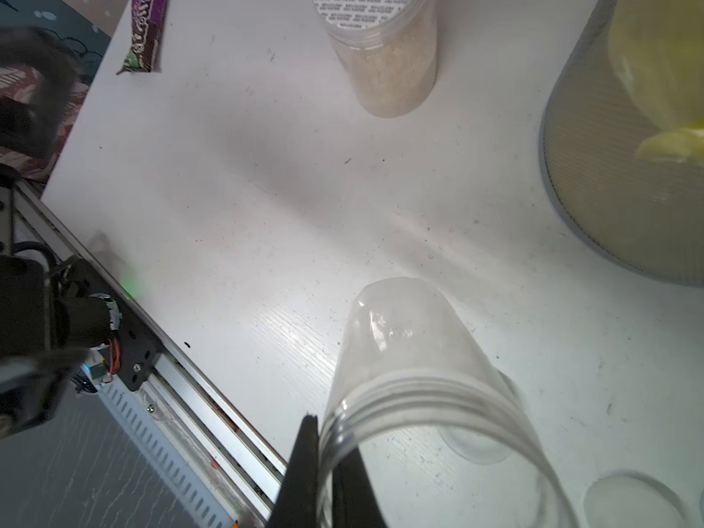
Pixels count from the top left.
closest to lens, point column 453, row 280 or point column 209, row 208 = point column 453, row 280
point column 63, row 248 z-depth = 0.420m
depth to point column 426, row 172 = 0.298m
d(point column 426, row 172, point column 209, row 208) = 0.258m
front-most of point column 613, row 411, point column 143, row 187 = point column 613, row 411
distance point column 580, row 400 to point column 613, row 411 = 0.022m
